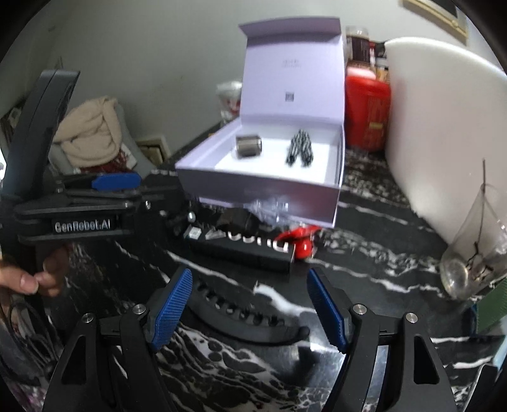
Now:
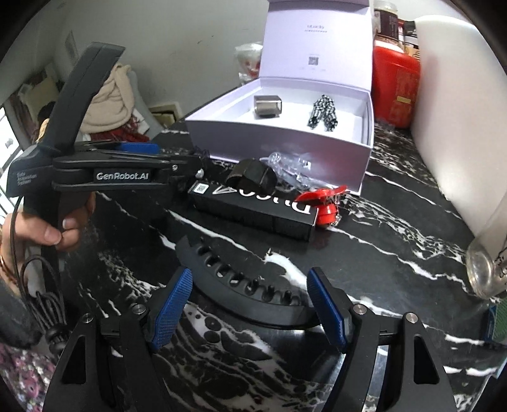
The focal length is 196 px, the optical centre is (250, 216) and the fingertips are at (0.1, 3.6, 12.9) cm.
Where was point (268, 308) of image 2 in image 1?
[259, 330]
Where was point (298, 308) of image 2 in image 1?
[284, 328]
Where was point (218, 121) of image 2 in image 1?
[204, 170]
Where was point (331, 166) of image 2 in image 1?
[306, 205]
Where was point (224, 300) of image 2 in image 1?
[222, 326]
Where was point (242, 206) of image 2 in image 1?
[231, 248]
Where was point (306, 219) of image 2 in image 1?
[285, 256]
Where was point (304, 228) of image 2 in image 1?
[284, 263]
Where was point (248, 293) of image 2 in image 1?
[242, 319]
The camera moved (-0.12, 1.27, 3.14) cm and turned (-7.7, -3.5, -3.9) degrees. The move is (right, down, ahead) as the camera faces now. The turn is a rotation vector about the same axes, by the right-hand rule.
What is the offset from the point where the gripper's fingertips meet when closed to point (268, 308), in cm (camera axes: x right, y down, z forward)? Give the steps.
In image 1: (259, 330)
Lens distortion: too large to triangulate
Depth: about 11.5 cm
Right of the camera: about 1.2 cm
Down from the camera: about 5.9 cm
From the fingertips = (right, down, depth) - fingertips = (1.2, 5.9, 11.5) - (0.1, 3.6, 12.9) = (1.1, 2.3, -1.4) cm
If I closed now, would that point be between the fingertips? no
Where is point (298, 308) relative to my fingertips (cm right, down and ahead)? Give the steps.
In image 1: (284, 328)
Lens distortion: too large to triangulate
Depth: about 11.3 cm
Right of the camera: about 3.1 cm
Down from the camera: about 5.9 cm
From the fingertips = (right, down, depth) - fingertips = (3.1, 5.9, 11.3) - (0.1, 3.6, 12.9) = (3.0, 2.3, -1.6) cm
If I closed now, would that point be between the fingertips? maybe
